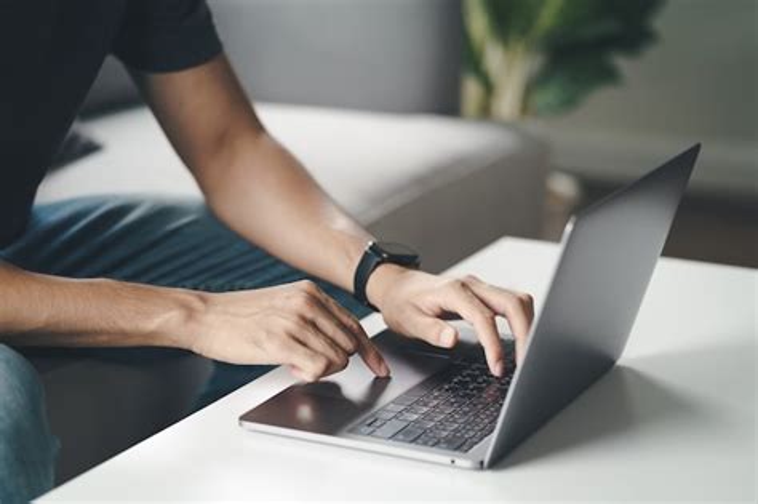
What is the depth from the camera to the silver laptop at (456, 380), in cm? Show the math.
Opposite edges: (239, 424), (699, 149)
Physical size across the view ≈ 45.1 cm
Apparent size = √((699 - 239)² + (424 - 149)²) = 536 px
Focal length ≈ 1720 px
Depth = focal length · physical size / apparent size = 1720 · 45.1 / 536 = 144.7 cm
